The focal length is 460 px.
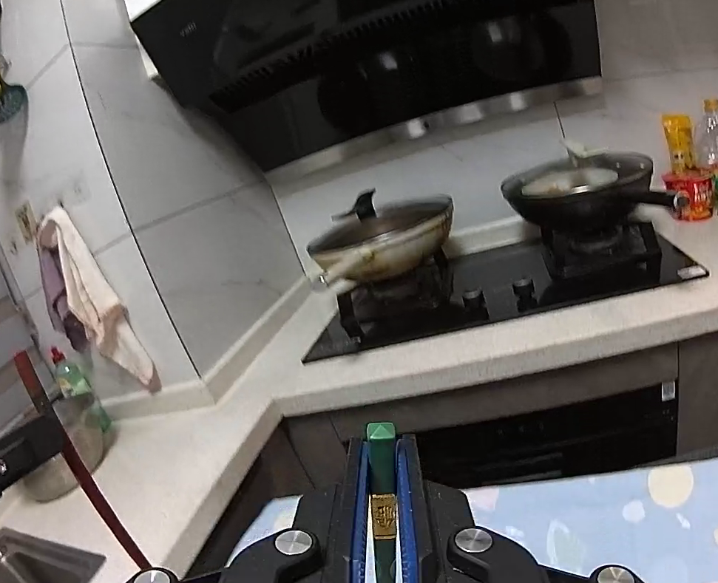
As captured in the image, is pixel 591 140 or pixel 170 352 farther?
pixel 591 140

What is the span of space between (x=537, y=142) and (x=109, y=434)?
122.4 centimetres

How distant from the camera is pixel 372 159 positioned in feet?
3.865

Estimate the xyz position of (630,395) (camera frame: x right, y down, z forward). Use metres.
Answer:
(0.429, 0.157, 0.621)

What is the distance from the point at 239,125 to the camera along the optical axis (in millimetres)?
1047

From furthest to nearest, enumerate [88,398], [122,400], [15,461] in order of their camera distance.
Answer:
1. [122,400]
2. [88,398]
3. [15,461]

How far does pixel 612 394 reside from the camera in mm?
627

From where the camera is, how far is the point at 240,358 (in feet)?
3.048

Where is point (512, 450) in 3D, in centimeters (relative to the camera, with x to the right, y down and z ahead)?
(26.0, 26.5, 71.0)

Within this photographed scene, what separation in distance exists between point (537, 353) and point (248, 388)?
527 millimetres

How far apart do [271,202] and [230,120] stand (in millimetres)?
287

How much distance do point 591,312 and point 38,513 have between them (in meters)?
1.048

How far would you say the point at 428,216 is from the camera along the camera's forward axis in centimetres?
87.6

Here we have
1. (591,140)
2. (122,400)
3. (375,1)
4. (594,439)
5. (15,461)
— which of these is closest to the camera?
(15,461)

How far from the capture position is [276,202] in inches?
50.45

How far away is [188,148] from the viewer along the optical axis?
941mm

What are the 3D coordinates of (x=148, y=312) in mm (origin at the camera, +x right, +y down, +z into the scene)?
(-390, 32, 788)

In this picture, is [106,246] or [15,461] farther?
[106,246]

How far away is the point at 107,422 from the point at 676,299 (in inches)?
45.18

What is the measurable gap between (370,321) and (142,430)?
0.522 metres

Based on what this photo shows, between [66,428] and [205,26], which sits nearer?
[66,428]

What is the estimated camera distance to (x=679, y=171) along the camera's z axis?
89.5 cm

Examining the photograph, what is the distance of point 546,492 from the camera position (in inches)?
16.37
